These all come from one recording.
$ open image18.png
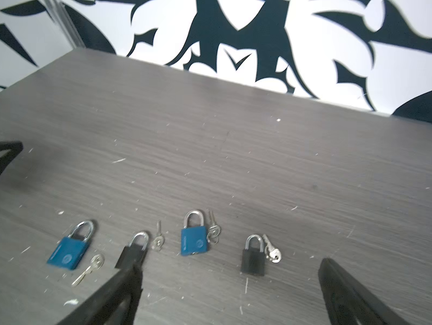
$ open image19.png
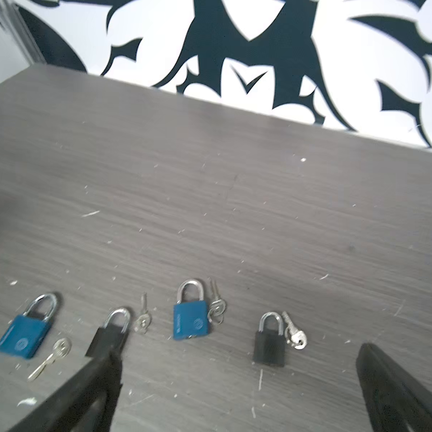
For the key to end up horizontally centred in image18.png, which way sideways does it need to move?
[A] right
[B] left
[A] right
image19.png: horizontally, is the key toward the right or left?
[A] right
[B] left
[B] left
